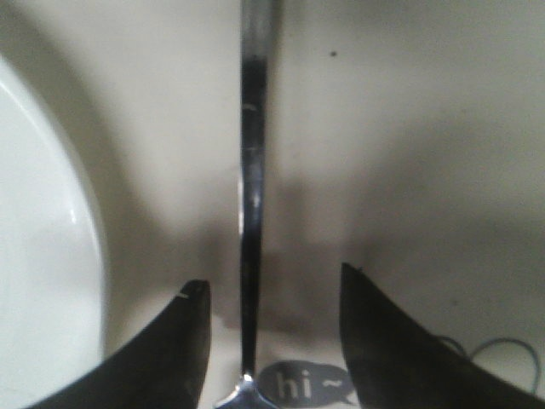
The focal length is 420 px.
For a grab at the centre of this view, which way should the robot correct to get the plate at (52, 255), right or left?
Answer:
left
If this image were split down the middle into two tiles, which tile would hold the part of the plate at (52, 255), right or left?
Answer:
left
